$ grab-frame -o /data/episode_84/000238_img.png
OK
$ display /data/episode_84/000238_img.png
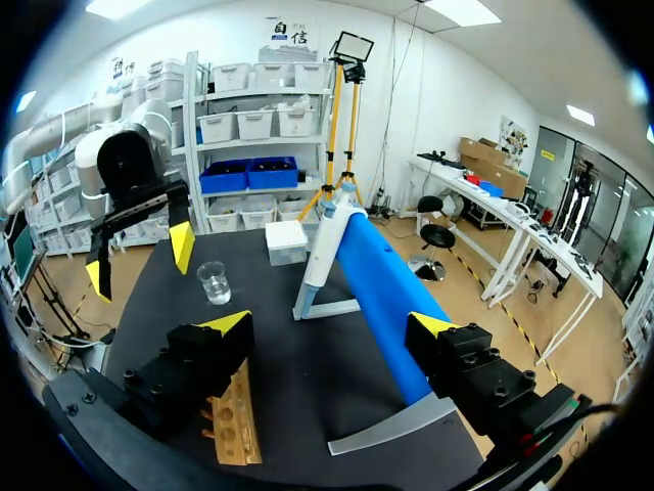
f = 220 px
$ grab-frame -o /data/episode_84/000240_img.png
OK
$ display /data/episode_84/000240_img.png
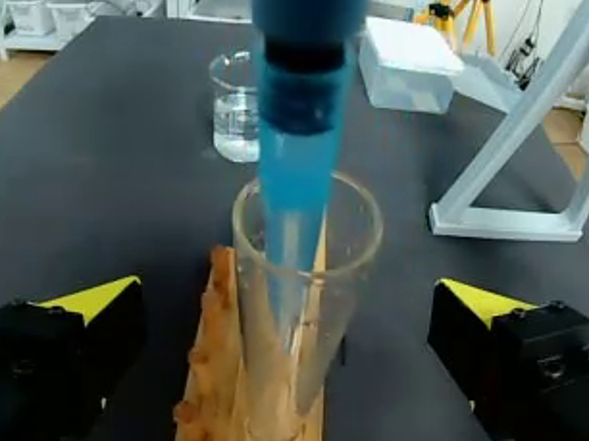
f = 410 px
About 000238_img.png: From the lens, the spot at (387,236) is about 2.27 m away.
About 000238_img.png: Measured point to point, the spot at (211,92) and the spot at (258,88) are 0.51 m apart.
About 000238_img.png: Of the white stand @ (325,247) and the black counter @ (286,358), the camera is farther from the black counter.
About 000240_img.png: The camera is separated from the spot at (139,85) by 0.44 m.
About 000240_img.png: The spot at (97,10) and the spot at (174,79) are 1.64 m apart.
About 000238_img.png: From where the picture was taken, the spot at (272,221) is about 1.86 m away.
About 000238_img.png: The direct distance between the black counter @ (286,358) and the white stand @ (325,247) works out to 0.24 m.
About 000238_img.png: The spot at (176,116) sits 1.46 m from the camera.
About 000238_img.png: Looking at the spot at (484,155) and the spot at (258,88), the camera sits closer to the spot at (258,88).
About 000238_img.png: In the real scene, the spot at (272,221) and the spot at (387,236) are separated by 1.21 m, point to point.
